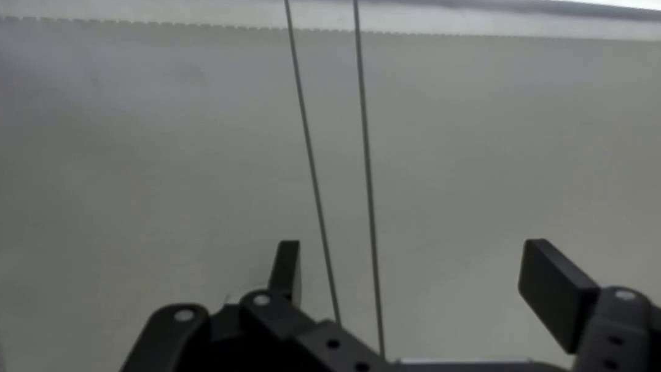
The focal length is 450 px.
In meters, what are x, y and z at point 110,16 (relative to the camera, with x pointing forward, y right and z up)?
(0.164, -0.079, 0.061)

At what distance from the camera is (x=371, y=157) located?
0.20 meters

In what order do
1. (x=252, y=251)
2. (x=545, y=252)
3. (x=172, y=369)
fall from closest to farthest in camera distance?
(x=172, y=369)
(x=545, y=252)
(x=252, y=251)

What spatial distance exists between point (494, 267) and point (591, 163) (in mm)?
97

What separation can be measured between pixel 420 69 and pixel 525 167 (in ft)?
0.26

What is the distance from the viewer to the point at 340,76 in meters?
0.20

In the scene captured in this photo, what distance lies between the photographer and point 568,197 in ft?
0.81

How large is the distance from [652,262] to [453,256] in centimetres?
15.5

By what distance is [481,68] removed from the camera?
0.23 meters

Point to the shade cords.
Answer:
(368, 163)

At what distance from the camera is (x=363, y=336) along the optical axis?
184 millimetres

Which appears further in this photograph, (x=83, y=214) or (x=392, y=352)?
(x=392, y=352)

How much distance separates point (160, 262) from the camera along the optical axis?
0.16 m

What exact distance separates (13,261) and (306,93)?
120 mm

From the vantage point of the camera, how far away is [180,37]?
0.17 meters

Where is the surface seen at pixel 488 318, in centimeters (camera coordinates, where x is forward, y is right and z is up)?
(21.3, 7.5, -6.3)

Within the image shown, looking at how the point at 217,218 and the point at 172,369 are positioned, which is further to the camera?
the point at 217,218

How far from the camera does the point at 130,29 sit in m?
0.17
